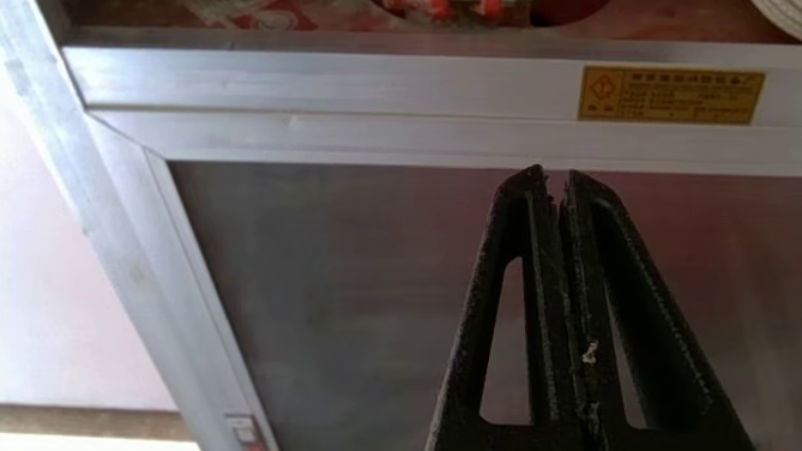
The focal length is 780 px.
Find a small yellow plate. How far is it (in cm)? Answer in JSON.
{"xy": [670, 96], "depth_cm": 40.3}
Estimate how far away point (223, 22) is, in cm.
43.2
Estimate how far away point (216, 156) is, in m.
0.446
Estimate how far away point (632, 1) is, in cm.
44.7
